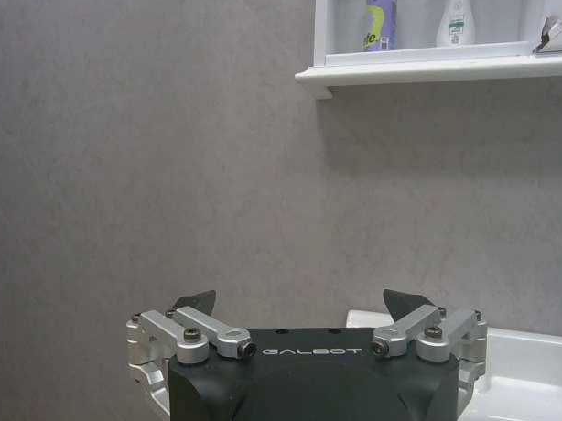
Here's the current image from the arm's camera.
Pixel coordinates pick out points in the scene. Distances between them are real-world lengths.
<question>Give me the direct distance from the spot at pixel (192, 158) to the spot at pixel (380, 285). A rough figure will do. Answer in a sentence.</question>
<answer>The direct distance between the spot at pixel (192, 158) and the spot at pixel (380, 285) works out to 0.43 meters.</answer>
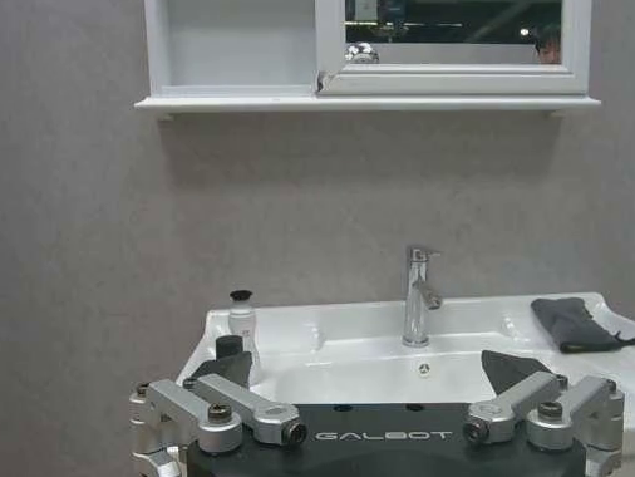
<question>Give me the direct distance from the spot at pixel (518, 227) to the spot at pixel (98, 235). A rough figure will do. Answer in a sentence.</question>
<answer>The direct distance between the spot at pixel (518, 227) and the spot at pixel (98, 235) works out to 0.82 meters.</answer>
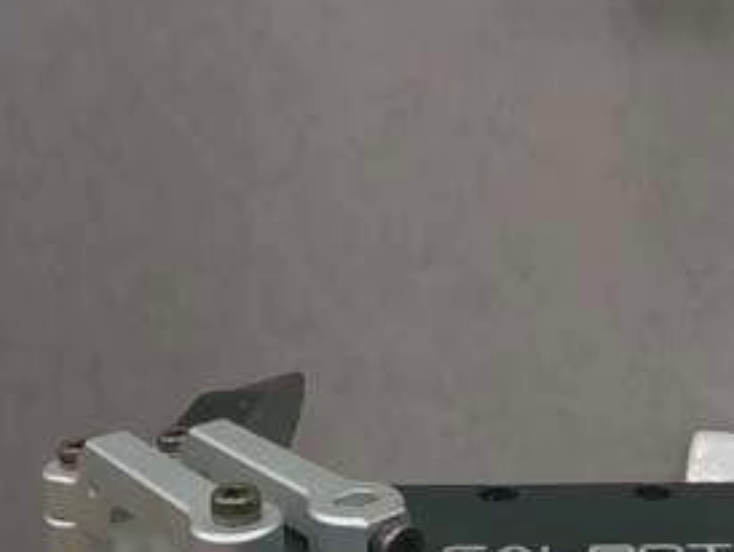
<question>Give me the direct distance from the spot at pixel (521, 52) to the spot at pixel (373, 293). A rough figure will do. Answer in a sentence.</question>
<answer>The direct distance between the spot at pixel (521, 52) and the spot at pixel (373, 293) works out to 0.19 meters.</answer>
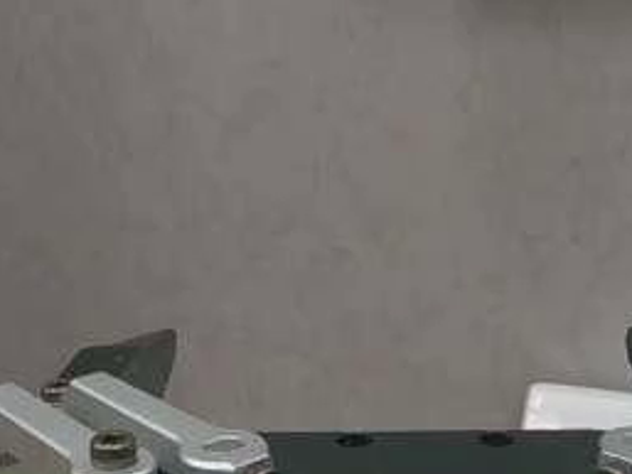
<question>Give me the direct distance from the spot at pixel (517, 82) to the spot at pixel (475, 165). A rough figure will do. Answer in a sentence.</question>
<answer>The direct distance between the spot at pixel (517, 82) and the spot at pixel (475, 165) works out to 0.06 meters.</answer>
